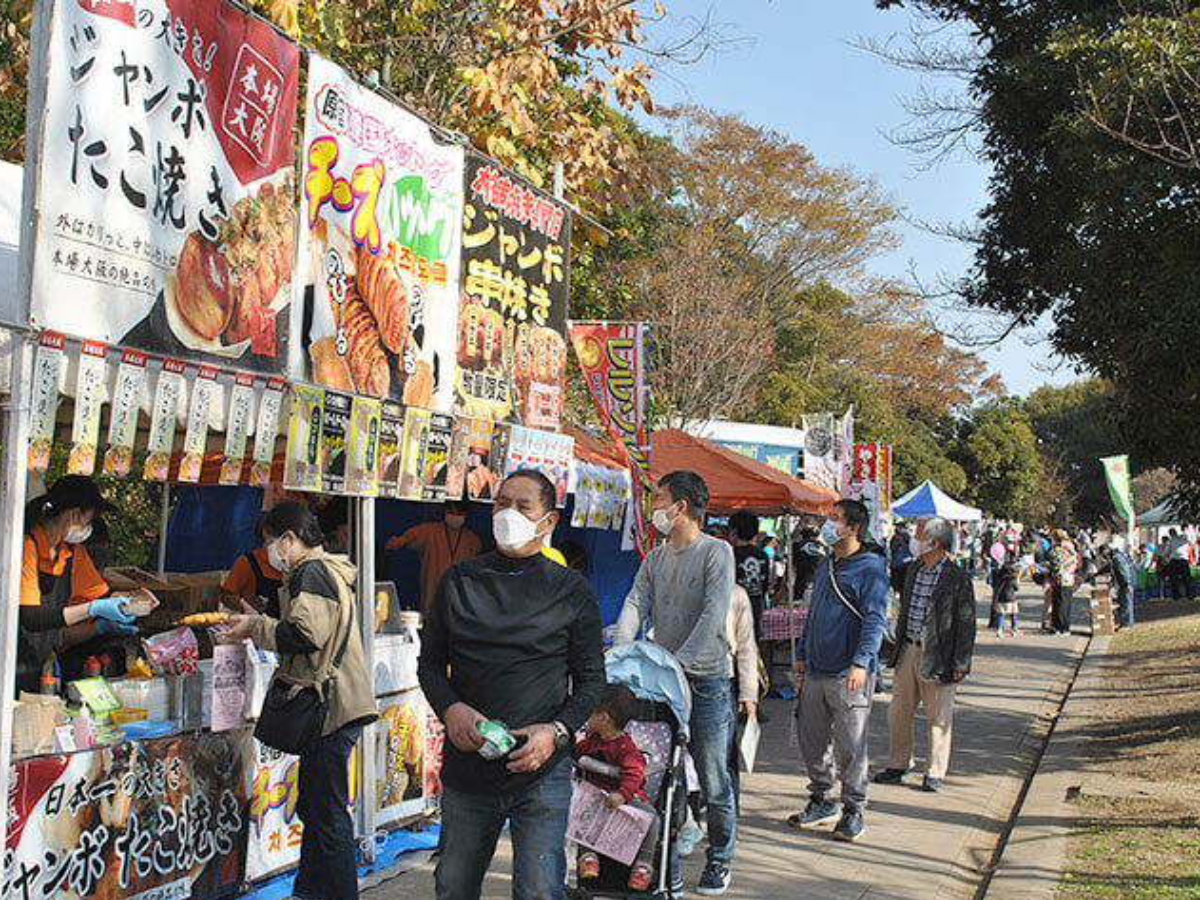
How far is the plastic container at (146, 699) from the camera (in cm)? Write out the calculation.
Edges: (111, 688), (173, 688)
Actual size: about 27.8 cm
Size in the image = 173 - 111 = 62 px
Focal length: about 1370 px
Distance = focal length * actual size / size in the image = 1370 * 27.8 / 62 = 614.3 cm
